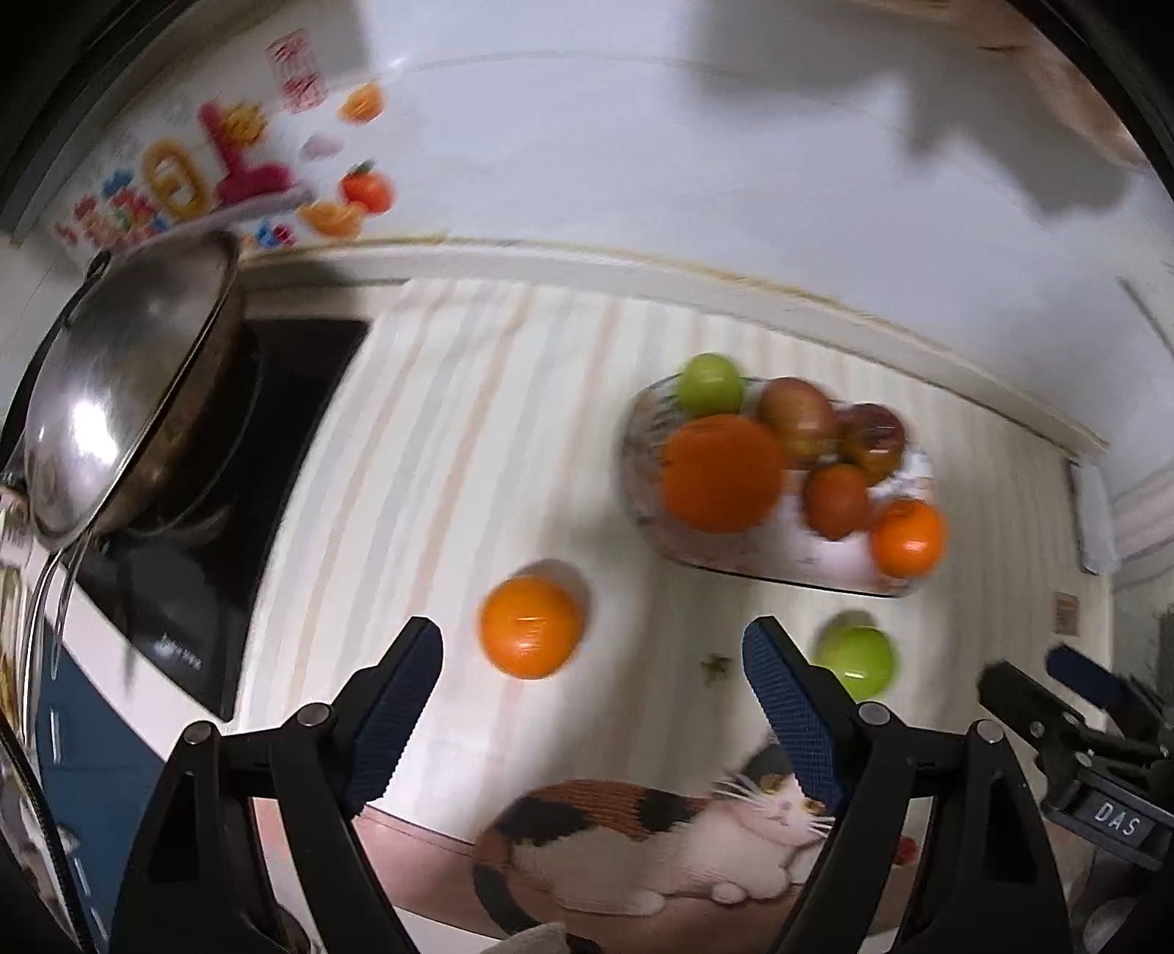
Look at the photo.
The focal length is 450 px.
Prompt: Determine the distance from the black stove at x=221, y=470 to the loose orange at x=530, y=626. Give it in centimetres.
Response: 28.5

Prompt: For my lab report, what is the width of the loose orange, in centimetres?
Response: 6.1

